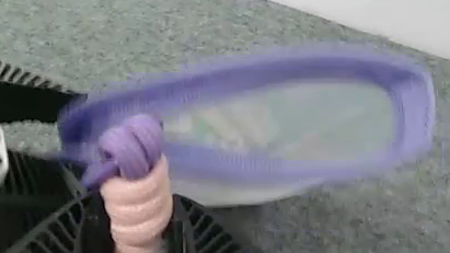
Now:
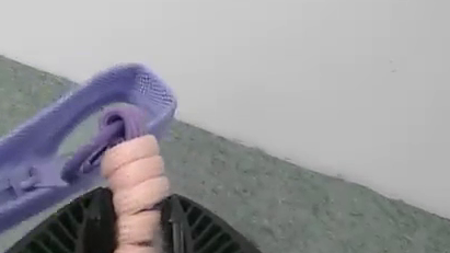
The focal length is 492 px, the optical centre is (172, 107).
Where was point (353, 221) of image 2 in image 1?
out of view
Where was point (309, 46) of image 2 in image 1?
out of view
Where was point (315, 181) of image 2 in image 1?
[444, 66]
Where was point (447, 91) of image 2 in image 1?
out of view
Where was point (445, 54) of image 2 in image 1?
out of view
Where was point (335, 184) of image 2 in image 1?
out of view
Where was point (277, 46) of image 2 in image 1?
out of view
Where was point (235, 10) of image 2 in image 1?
out of view
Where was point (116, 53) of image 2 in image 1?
out of view
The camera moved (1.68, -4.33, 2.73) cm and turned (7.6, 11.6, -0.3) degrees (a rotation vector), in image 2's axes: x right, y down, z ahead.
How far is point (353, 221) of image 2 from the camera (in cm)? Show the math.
In image 1: out of view, so can't triangulate
Estimated depth ≈ 44.6 cm
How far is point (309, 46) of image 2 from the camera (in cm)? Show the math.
In image 1: out of view, so can't triangulate
Estimated depth ≈ 42.7 cm
